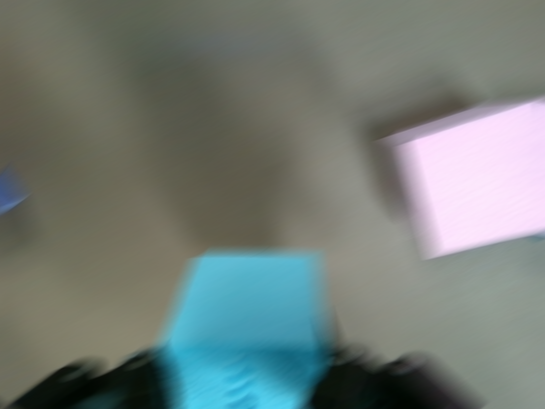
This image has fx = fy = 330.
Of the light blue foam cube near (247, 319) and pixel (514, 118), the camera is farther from pixel (514, 118).
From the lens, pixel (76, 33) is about 232 millimeters away.
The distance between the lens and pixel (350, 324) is 251 millimeters.
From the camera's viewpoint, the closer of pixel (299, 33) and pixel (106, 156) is pixel (299, 33).
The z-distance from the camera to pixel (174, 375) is 115 millimeters.
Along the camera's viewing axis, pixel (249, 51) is 214 millimeters out.
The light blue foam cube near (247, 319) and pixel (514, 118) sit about 142 millimeters from each other.
